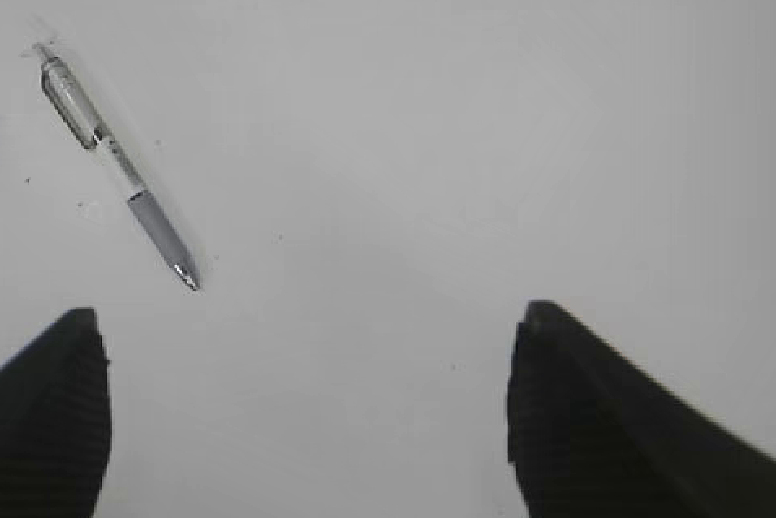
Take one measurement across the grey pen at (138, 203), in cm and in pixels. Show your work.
Actual size ≈ 15.2 cm
Edges: (34, 46), (196, 290)
Apparent size = √((196 − 34)² + (290 − 46)²) = 293 px
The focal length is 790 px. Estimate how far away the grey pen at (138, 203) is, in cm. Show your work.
Depth = focal length × actual size ÷ apparent size = 790 × 15.2 ÷ 293 = 41.0 cm
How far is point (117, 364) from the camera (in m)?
0.395
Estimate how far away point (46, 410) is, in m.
0.093
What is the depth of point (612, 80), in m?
0.413
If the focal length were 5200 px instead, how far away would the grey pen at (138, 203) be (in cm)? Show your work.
Depth = focal length × actual size ÷ apparent size = 5200 × 15.2 ÷ 293 = 269.8 cm
